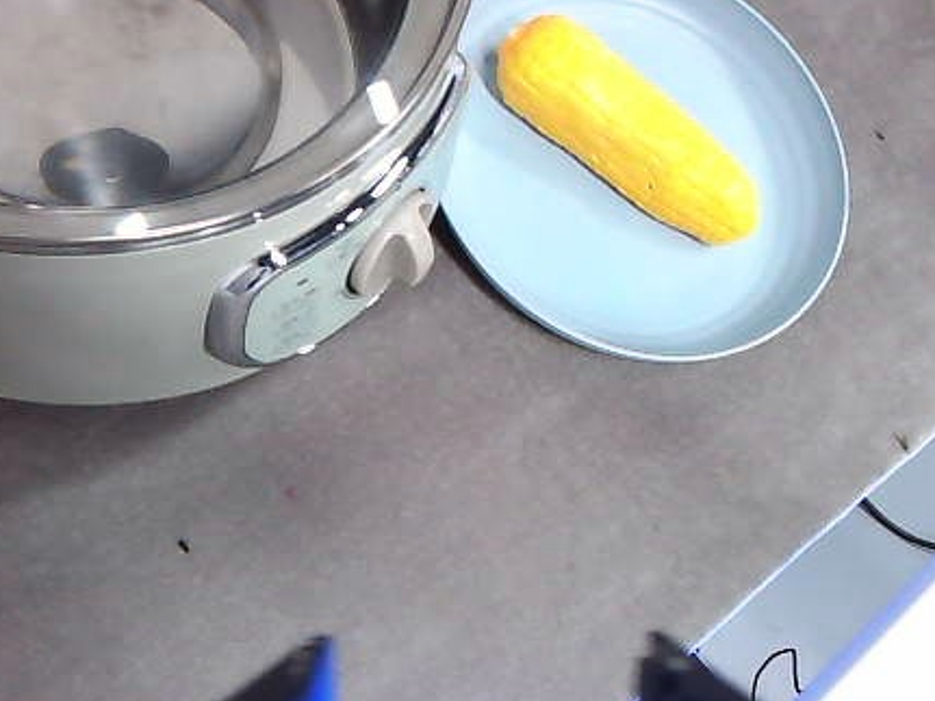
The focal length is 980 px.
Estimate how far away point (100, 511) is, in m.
0.36
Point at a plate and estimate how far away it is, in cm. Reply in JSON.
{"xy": [588, 265], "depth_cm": 42.7}
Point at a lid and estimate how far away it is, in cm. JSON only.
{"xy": [53, 96], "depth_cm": 36.6}
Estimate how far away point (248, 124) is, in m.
0.38
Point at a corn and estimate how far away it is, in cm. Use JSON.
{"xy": [565, 81], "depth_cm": 41.6}
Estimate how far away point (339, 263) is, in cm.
30.0
